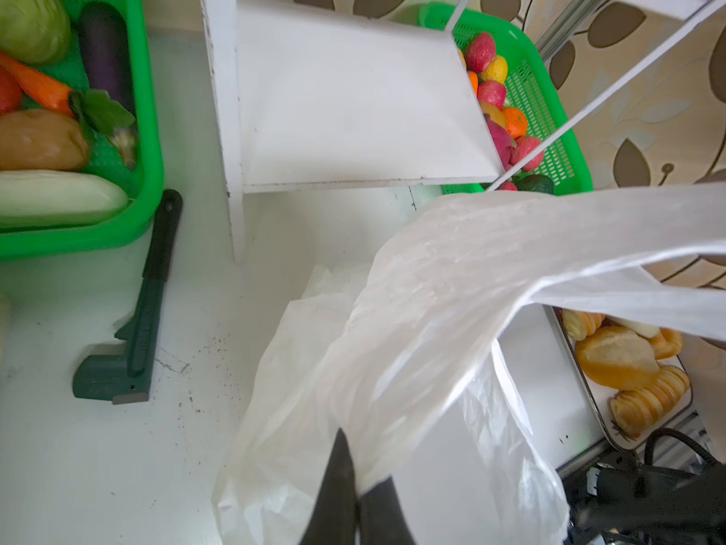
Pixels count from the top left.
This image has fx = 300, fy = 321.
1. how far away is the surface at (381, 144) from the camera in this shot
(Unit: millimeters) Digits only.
293
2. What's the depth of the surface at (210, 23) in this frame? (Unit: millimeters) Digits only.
122
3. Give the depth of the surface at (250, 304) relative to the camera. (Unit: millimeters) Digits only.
365
